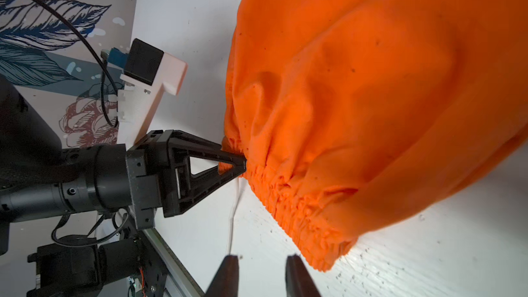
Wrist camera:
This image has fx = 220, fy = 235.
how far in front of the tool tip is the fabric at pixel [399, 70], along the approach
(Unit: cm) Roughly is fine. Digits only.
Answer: 8
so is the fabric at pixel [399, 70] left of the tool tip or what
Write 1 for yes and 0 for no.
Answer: 0
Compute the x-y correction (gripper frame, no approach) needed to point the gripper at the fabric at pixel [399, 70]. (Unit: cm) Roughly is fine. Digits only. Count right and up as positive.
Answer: [9, 6]
